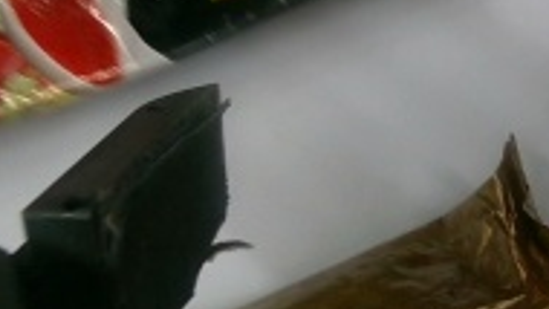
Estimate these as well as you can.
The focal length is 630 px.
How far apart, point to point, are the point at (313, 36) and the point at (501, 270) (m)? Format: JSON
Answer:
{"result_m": 0.091}
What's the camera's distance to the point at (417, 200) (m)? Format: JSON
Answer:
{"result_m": 0.169}
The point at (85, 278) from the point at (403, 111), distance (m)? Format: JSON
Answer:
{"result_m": 0.123}
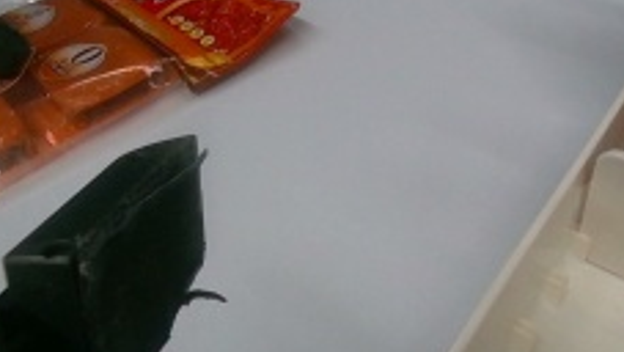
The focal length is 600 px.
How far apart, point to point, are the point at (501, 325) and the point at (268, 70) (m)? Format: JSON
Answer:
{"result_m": 0.216}
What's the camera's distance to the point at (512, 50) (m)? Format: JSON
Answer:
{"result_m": 0.339}
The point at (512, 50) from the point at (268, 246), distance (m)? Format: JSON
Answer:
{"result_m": 0.187}
